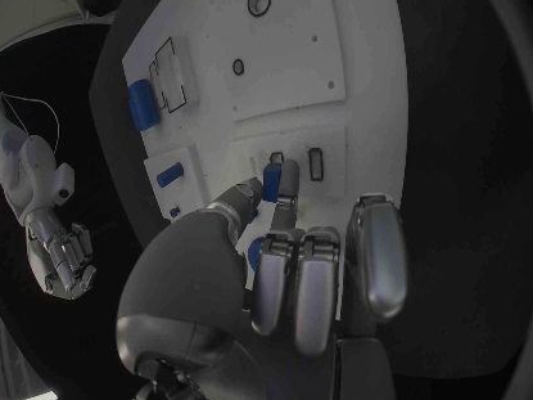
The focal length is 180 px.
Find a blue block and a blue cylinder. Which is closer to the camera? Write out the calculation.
Blue block: at (272, 171), depth ≈ 13.4 cm
Blue cylinder: at (144, 108), depth ≈ 20.9 cm
Comparison: 13.4 < 20.9
Answer: blue block
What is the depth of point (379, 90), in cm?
9.3
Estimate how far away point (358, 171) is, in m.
0.126
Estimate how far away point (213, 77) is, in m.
0.163
